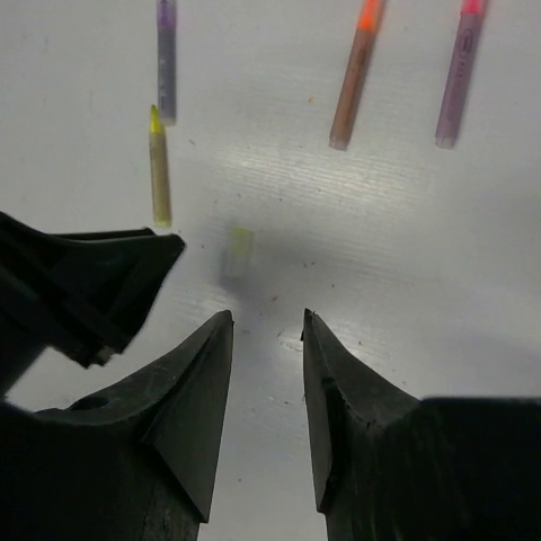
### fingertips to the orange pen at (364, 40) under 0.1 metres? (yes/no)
No

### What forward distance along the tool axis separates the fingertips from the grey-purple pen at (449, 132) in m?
0.169

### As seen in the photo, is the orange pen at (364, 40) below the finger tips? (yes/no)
No

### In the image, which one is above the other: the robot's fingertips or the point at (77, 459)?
The robot's fingertips

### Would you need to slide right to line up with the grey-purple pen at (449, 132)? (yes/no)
Yes

